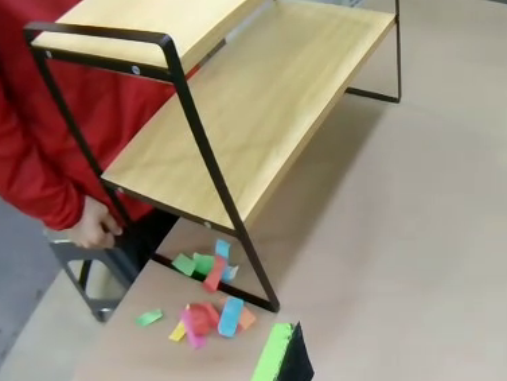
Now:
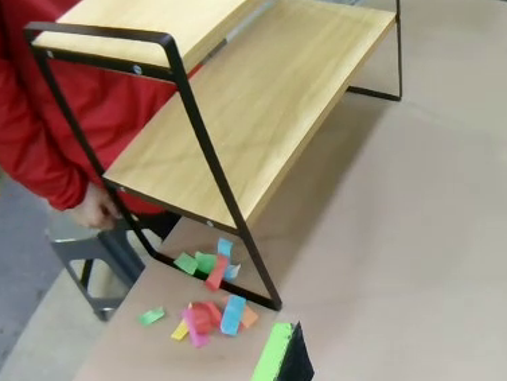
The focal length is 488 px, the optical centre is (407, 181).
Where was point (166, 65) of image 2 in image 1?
[164, 65]
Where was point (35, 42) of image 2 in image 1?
[35, 42]
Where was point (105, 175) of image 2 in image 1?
[103, 176]
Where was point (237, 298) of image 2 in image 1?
[235, 299]
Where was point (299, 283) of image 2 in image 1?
[297, 284]
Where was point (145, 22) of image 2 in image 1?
[144, 22]
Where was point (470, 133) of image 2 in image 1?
[469, 135]
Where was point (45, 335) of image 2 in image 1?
[43, 336]
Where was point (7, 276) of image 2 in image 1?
[5, 277]
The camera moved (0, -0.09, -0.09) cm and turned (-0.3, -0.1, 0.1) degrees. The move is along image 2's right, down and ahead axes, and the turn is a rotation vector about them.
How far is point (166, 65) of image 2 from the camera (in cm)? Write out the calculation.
In image 1: (164, 65)
Lens distortion: too large to triangulate
Estimated depth ~ 29.0 cm
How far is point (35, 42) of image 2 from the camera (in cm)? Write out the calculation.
In image 1: (35, 42)
Lens distortion: too large to triangulate
Estimated depth ~ 33.3 cm
